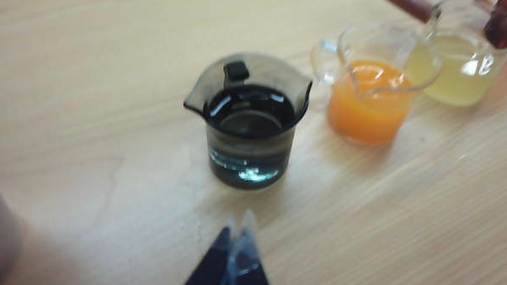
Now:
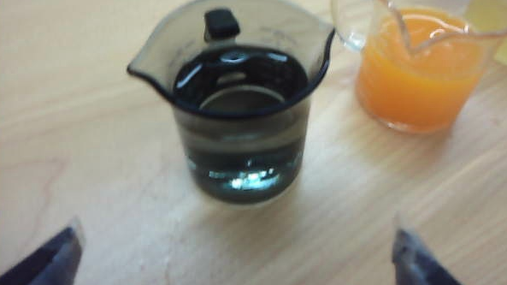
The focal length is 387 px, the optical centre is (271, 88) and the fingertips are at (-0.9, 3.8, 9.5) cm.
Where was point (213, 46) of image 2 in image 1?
[231, 85]
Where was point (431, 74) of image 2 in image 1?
[374, 108]
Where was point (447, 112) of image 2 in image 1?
[387, 133]
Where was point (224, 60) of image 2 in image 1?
[238, 95]
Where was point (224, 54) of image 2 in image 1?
[238, 91]
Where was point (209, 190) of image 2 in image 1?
[224, 180]
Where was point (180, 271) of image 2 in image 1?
[208, 231]
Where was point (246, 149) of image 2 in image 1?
[252, 154]
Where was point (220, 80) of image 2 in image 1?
[233, 106]
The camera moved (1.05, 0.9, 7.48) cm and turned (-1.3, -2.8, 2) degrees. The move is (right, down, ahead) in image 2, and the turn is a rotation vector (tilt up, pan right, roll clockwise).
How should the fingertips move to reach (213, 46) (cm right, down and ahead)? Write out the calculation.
In image 1: (231, 85)
Lens distortion: small
Without the rotation = (231, 85) rotated by (1.3, 2.8, -2) degrees = (250, 77)
Parallax in x = 250 - 213 = 37 px
Pixels from centre = 250 - 271 = -21 px
Depth = (focal length * move right - pixels from centre * move ahead) / parallax = (387 * 1.05 - (-21) * 7.48) / 37 = (406.35 - (-157.08)) / 37 = 563.43 / 37 = 15.2 cm
Right of the camera = (x - centre x) * depth / focal length = (213 - 271) * 15.2 / 387 = -2.3 cm
Down from the camera = (y - centre y) * depth / focal length = (46 - 88) * 15.2 / 387 = -1.6 cm
From the fingertips = (right, down, depth) - fingertips = (-2.3, -1.6, 15.2) - (-0.9, 3.8, 9.5) = (-1.4, -5.4, 5.7) cm
Between the fingers? no
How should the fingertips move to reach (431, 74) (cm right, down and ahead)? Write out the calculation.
In image 1: (374, 108)
Lens distortion: small
Without the rotation = (374, 108) rotated by (1.3, 2.8, -2) degrees = (395, 95)
Parallax in x = 395 - 431 = -36 px
Pixels from centre = 395 - 271 = 124 px
Depth = (focal length * move right - pixels from centre * move ahead) / parallax = (387 * 1.05 - 124 * 7.48) / (-36) = (406.35 - 927.52) / (-36) = -521.17 / (-36) = 14.5 cm
Right of the camera = (x - centre x) * depth / focal length = (431 - 271) * 14.5 / 387 = 6.0 cm
Down from the camera = (y - centre y) * depth / focal length = (74 - 88) * 14.5 / 387 = -0.5 cm
From the fingertips = (right, down, depth) - fingertips = (6.0, -0.5, 14.5) - (-0.9, 3.8, 9.5) = (6.9, -4.3, 5.0) cm
Between the fingers? no
